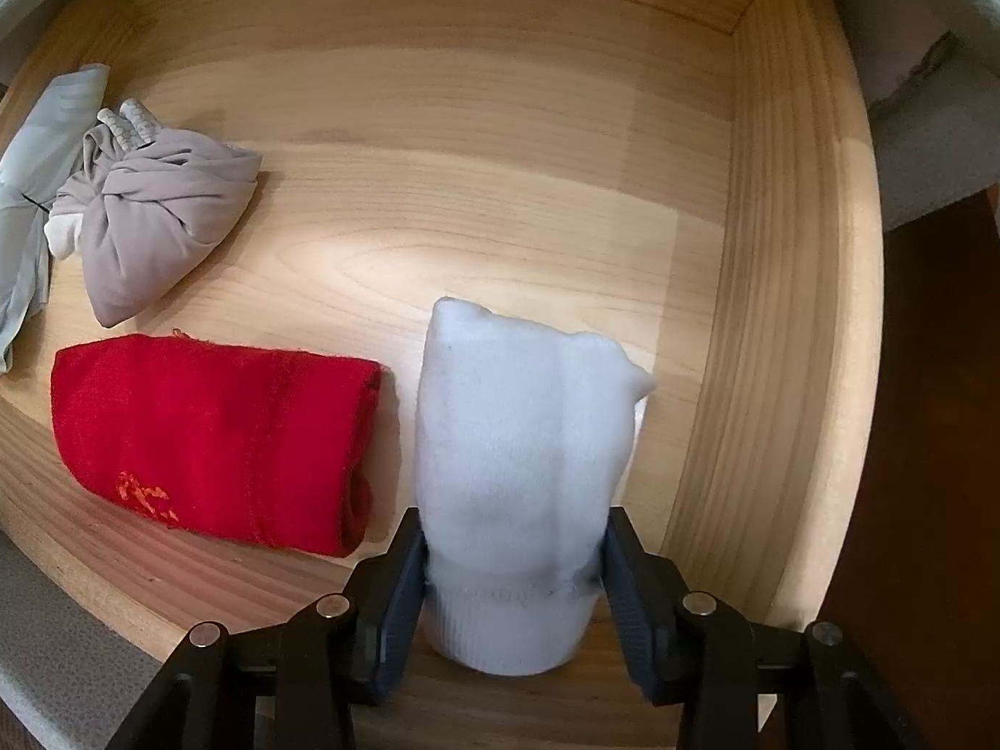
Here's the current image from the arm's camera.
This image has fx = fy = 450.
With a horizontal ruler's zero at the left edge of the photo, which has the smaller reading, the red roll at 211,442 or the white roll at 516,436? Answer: The red roll
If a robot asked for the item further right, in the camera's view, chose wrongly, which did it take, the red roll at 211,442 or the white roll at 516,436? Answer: The red roll
